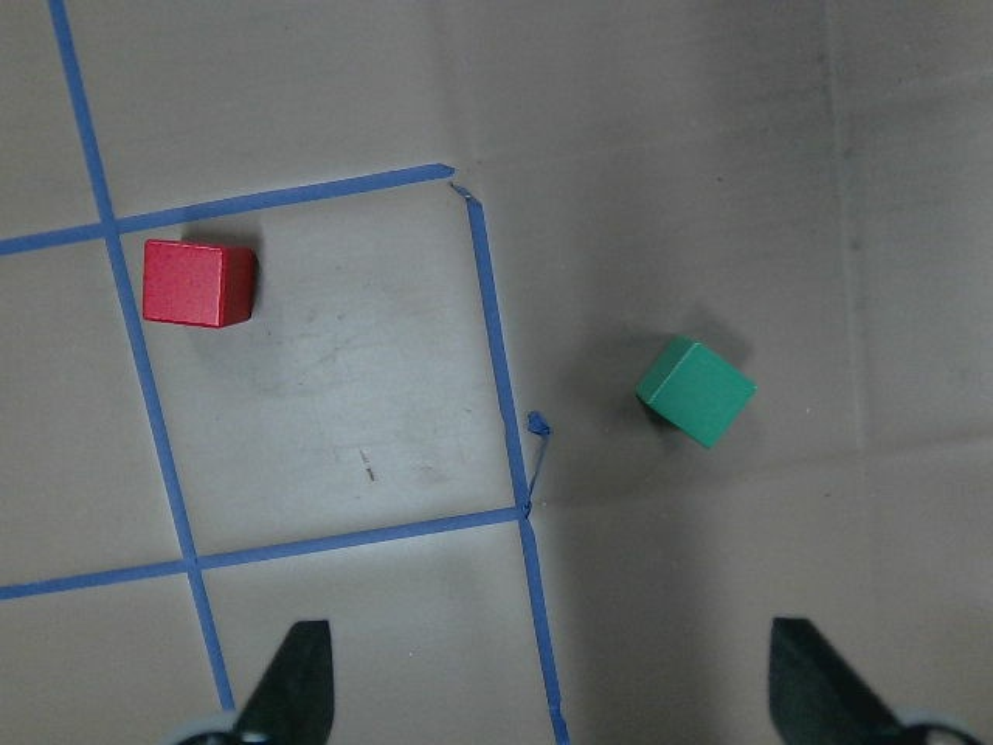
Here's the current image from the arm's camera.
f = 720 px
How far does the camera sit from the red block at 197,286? 431 mm
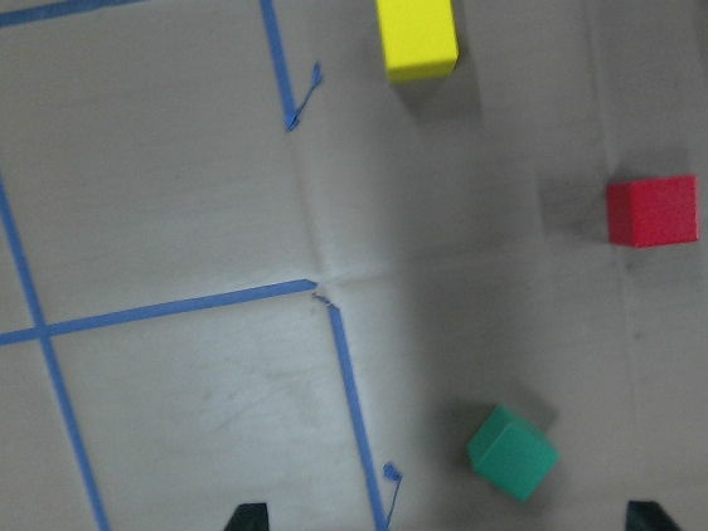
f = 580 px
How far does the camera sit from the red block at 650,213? 426 mm
